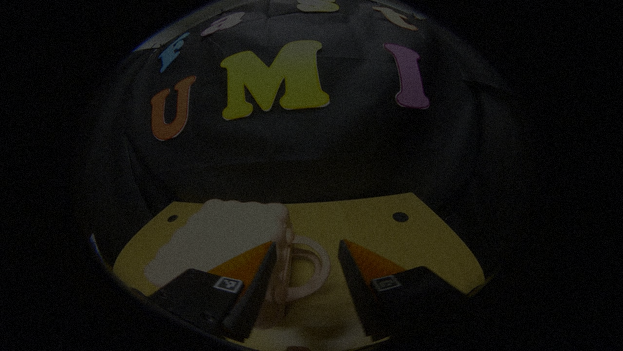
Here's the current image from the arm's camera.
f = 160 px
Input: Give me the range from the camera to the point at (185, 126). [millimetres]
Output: Approx. 399 mm
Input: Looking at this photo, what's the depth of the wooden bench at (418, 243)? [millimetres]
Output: Approx. 282 mm
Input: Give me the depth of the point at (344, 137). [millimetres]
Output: Approx. 428 mm
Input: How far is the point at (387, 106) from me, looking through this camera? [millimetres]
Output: Approx. 385 mm
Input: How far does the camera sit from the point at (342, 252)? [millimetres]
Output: Approx. 125 mm
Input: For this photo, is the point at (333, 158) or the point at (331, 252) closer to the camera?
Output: The point at (331, 252)
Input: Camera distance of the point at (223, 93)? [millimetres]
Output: Approx. 370 mm
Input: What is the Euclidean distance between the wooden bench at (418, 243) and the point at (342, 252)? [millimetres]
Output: Approx. 308 mm
